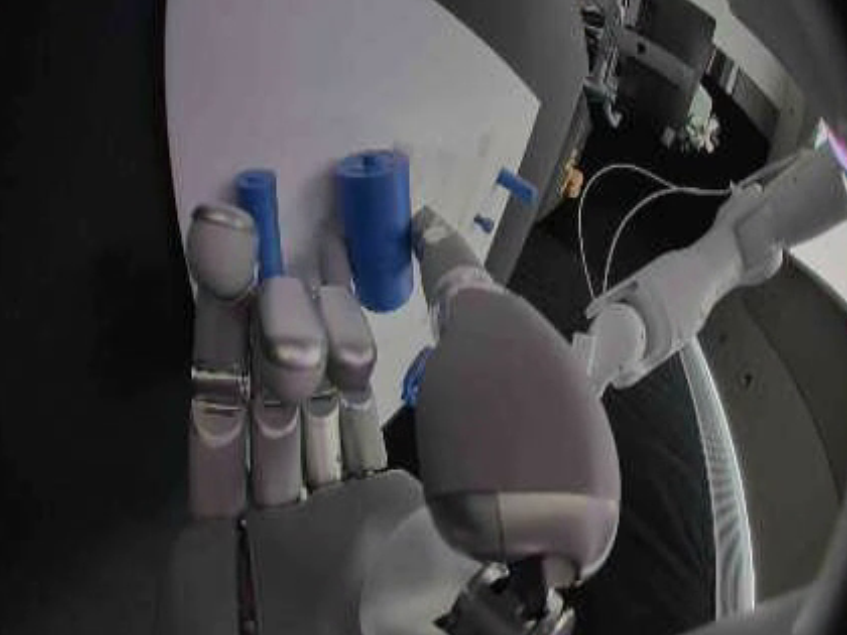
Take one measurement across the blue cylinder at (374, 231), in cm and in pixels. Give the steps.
True size ~ 3.0 cm
Edges: (344, 233), (409, 230)
Size in the image = sqrt((409 - 344)**2 + (233 - 230)**2) = 65 px
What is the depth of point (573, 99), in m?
0.420
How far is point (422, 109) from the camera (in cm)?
13.2
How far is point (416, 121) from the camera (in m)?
0.134
